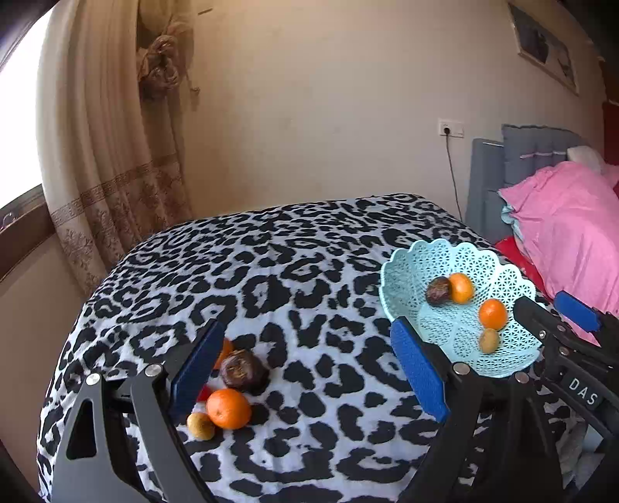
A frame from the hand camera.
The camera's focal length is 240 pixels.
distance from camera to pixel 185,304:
304 mm.
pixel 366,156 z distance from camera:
1150 mm.
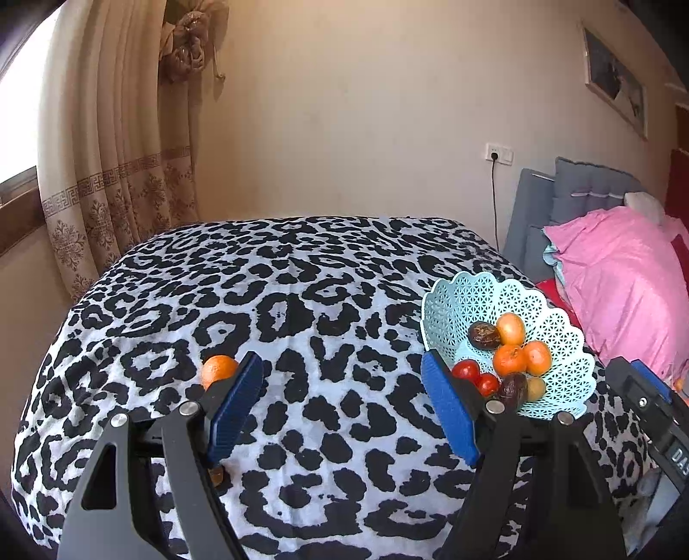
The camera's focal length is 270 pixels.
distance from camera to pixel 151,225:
837 mm.
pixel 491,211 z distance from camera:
1240 mm.
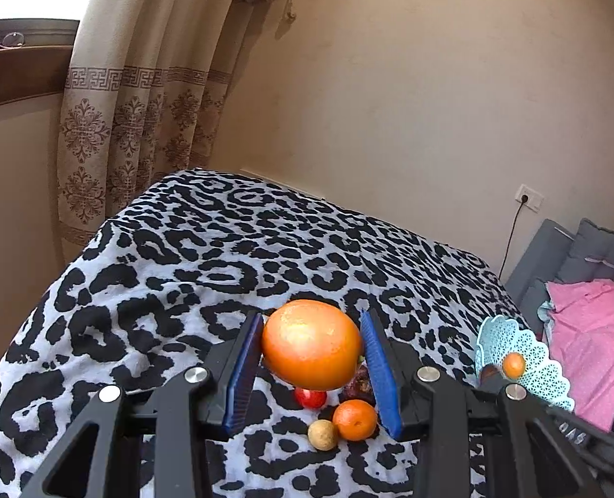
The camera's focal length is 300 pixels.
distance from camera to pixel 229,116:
1244 mm.
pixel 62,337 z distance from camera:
186 mm.
